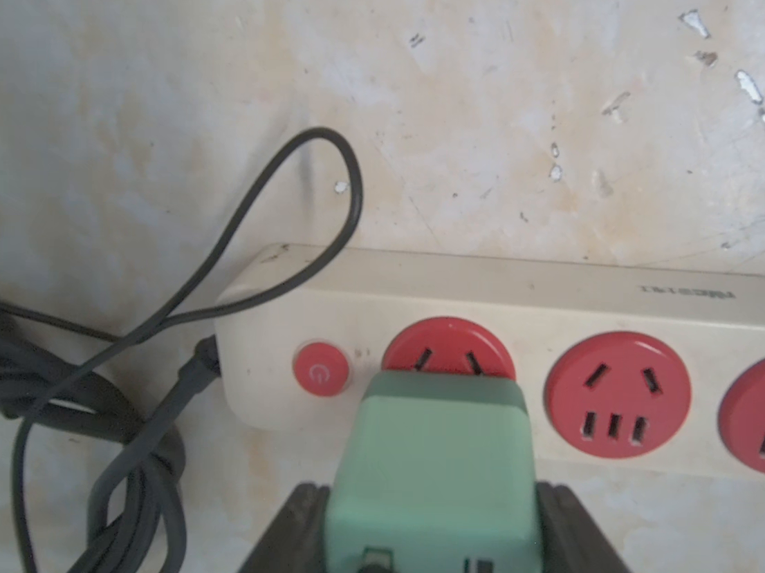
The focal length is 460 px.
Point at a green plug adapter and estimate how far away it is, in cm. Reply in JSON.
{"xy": [431, 501], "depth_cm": 8.2}
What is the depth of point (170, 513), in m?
0.162
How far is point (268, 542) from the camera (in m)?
0.074
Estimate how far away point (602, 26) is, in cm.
11.4
